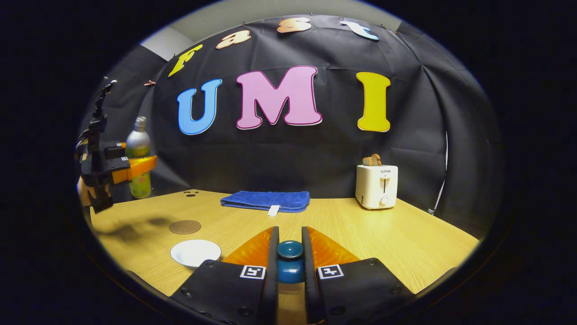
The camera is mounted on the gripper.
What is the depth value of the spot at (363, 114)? The camera is 50.0 cm from the spot at (363, 114).
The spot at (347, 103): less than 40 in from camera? Yes.
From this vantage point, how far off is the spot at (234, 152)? Somewhere near 65.0 cm.
